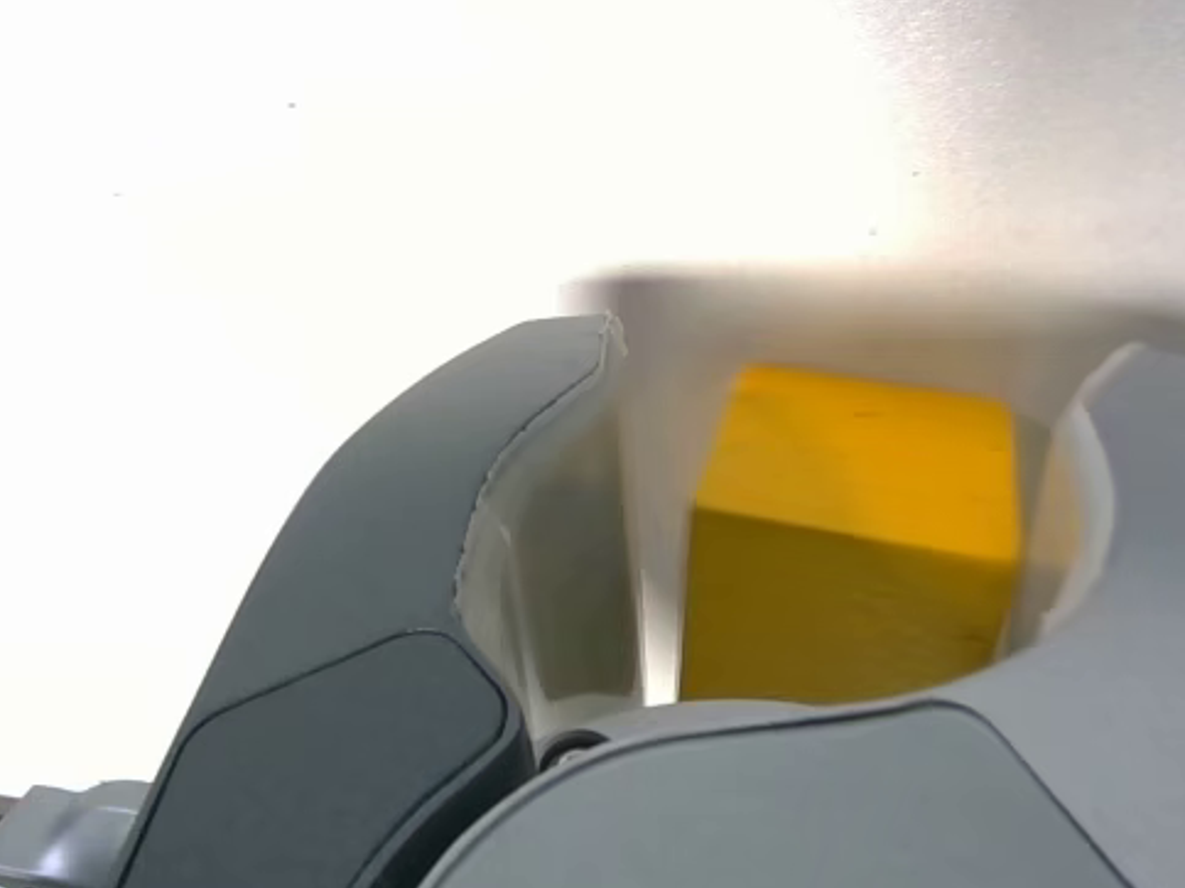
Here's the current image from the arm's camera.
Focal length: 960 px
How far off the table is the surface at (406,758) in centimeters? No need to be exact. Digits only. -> 10
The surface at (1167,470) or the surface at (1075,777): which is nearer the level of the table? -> surface at (1167,470)
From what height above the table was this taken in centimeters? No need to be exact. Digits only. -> 13
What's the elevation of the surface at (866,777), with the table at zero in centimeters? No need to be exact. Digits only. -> 9
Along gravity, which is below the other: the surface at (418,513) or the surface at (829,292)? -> surface at (829,292)
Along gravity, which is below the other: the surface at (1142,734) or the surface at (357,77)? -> surface at (357,77)
